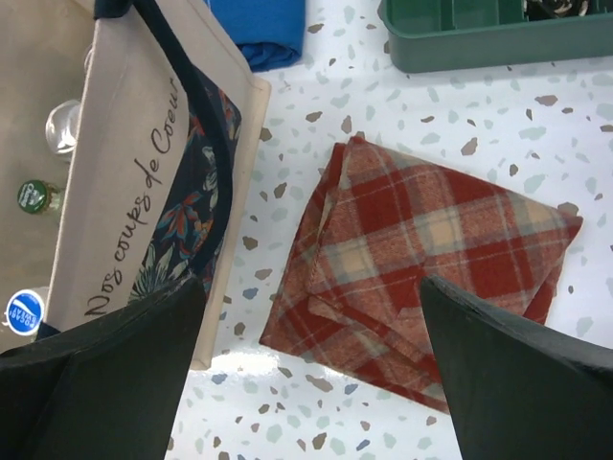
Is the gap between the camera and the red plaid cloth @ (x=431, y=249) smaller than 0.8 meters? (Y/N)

Y

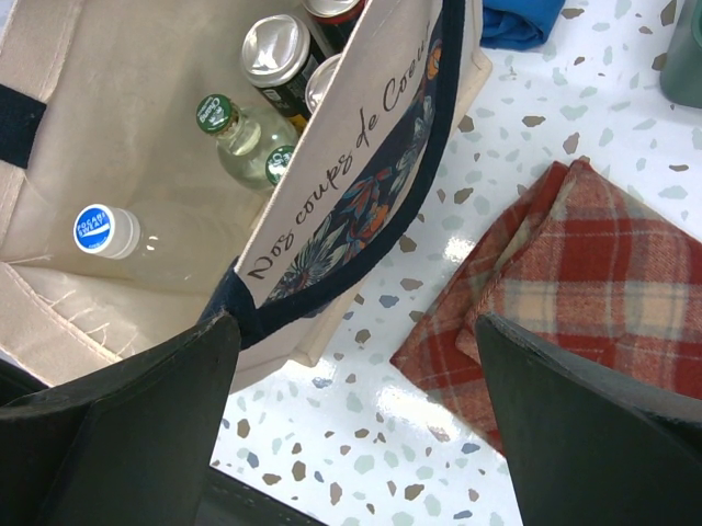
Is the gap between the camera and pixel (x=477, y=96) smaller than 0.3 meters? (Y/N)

N

